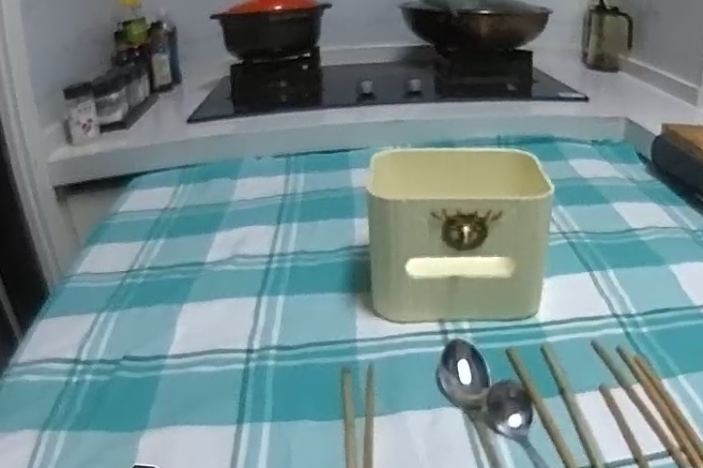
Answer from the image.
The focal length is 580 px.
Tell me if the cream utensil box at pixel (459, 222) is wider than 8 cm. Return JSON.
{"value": true}
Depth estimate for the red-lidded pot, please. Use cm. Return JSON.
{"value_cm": 98.8}
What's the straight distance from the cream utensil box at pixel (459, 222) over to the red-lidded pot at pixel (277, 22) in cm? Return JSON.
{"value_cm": 75.9}
